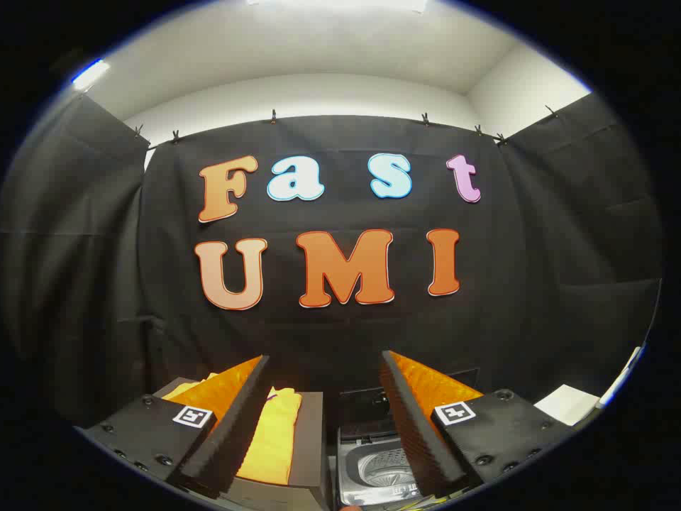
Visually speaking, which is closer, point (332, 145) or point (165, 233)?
point (165, 233)

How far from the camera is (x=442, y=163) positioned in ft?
3.177

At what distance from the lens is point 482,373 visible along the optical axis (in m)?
0.898

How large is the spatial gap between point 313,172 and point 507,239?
3.453 ft

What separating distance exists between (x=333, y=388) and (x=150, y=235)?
107.3cm

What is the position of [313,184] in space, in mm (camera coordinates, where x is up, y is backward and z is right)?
(326, -875, -107)

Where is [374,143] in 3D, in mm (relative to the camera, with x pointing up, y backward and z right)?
(599, -935, 163)

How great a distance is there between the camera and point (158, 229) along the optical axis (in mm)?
735

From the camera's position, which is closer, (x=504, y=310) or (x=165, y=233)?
(x=165, y=233)

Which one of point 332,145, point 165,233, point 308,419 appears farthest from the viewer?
point 332,145

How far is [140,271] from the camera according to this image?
63.9cm

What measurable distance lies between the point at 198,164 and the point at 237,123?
34.9 cm

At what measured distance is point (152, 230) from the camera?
0.715m

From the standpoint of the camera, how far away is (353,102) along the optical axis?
3.305 feet

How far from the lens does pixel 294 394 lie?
432 millimetres

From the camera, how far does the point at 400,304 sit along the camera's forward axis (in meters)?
0.869

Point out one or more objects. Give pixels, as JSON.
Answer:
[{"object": "washing machine", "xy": [374, 465]}, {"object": "grey box", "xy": [311, 440]}, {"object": "folded yellow garment", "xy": [274, 432]}]

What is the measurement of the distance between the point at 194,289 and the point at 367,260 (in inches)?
27.49
